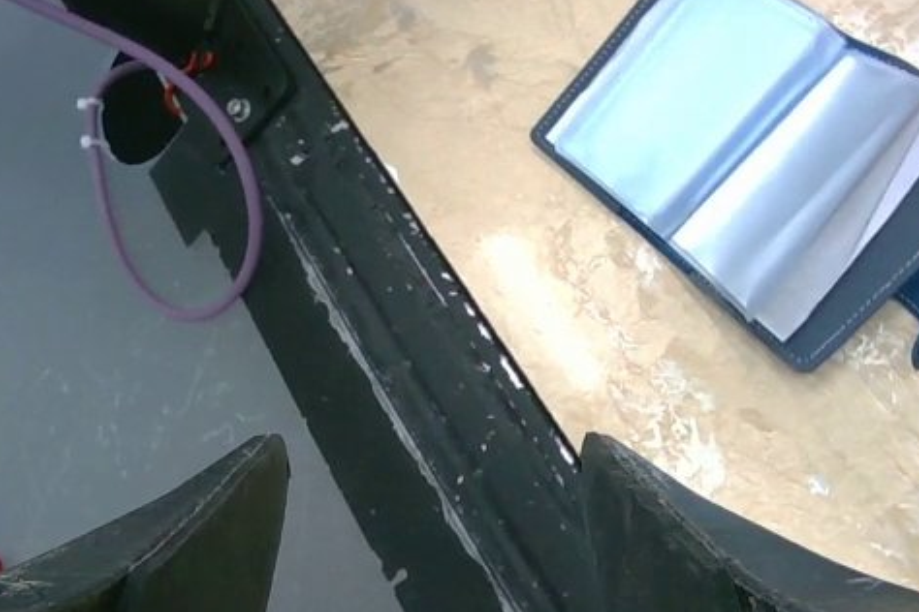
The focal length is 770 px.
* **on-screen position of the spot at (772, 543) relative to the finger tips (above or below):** below
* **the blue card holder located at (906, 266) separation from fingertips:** 7.8 in
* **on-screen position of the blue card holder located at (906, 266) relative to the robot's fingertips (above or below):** above
